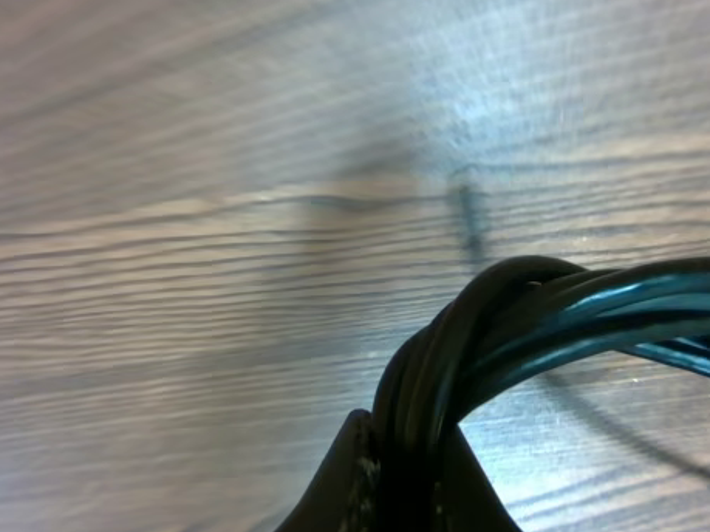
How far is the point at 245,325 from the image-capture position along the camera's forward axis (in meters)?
0.25

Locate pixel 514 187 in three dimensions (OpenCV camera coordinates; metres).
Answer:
(0.072, -0.035, 0.219)

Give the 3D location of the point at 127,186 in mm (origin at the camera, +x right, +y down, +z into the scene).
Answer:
(-101, -36, 238)

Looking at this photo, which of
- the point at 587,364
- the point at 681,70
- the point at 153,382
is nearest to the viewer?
the point at 681,70

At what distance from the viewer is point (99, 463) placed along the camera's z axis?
0.27m

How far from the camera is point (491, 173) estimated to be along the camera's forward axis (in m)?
0.22

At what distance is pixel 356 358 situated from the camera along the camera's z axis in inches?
9.61

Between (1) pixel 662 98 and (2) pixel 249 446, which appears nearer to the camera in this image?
(1) pixel 662 98

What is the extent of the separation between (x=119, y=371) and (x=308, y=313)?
9.8 cm

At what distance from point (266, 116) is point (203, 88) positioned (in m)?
0.03

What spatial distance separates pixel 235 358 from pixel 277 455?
0.06 m

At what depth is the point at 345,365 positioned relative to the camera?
0.25 meters

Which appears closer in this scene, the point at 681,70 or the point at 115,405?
the point at 681,70

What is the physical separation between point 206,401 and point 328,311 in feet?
0.25

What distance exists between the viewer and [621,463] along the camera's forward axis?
24.2 centimetres

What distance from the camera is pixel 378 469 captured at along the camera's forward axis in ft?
0.26

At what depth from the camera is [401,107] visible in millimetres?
217

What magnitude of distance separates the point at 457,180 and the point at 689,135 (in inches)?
4.14

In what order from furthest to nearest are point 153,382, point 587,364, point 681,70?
1. point 153,382
2. point 587,364
3. point 681,70

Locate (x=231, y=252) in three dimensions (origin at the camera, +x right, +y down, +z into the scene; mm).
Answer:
(-56, -6, 239)

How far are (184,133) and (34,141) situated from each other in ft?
0.22

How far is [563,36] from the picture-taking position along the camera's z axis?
0.20 metres

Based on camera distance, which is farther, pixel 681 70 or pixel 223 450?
pixel 223 450
